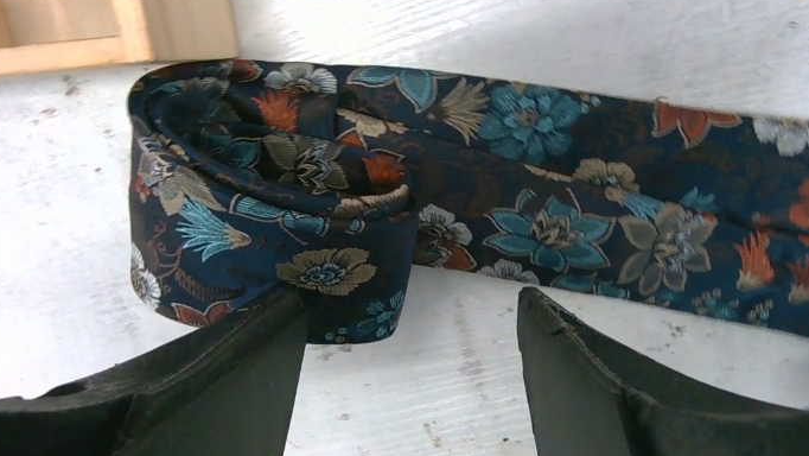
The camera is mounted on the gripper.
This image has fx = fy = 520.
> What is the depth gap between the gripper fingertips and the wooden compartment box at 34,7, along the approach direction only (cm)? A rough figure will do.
~8 centimetres
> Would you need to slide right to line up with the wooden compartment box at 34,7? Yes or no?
no
